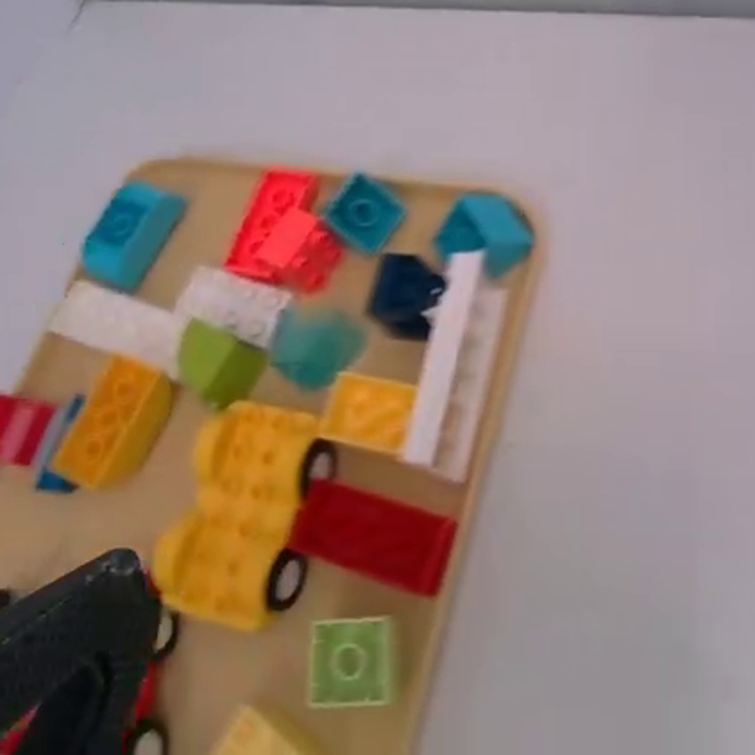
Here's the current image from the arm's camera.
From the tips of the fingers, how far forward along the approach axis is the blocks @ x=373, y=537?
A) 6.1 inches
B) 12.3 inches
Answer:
A
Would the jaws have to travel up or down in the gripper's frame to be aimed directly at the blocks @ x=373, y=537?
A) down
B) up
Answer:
A
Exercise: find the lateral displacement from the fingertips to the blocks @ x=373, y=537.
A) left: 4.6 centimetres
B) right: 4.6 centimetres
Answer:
A
